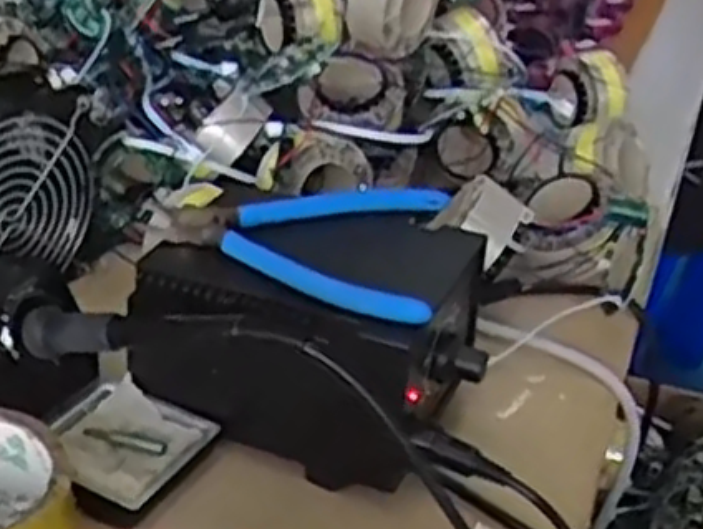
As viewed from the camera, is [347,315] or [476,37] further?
[476,37]

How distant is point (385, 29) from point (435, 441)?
1.002 ft

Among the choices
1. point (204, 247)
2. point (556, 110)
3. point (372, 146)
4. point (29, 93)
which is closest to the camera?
point (204, 247)

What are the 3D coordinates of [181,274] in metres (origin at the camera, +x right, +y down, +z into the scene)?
(-0.077, 0.004, 0.465)

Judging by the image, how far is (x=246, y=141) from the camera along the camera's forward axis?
0.662 metres

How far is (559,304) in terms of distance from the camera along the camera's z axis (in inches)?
25.43

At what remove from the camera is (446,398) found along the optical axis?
499 mm

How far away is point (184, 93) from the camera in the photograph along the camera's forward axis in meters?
0.690

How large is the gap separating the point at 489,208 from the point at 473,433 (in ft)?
0.465

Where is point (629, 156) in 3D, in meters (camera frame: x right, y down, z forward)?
(0.182, -0.070, 0.709)

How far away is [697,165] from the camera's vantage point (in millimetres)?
1335

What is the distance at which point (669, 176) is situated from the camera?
2.695 feet

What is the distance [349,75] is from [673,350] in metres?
1.176

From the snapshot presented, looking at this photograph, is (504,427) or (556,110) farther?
(556,110)

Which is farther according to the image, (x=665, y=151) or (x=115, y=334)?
(x=665, y=151)

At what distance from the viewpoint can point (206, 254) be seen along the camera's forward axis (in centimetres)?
47.8

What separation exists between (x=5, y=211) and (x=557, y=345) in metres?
0.303

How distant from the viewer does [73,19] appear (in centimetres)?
71.8

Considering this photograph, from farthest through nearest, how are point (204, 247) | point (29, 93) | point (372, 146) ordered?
point (372, 146), point (29, 93), point (204, 247)

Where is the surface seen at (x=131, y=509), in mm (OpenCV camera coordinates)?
(-93, 104, 428)

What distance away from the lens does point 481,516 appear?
1.538 ft

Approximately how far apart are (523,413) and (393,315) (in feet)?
0.441

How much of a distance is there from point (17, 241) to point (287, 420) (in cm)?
18.6
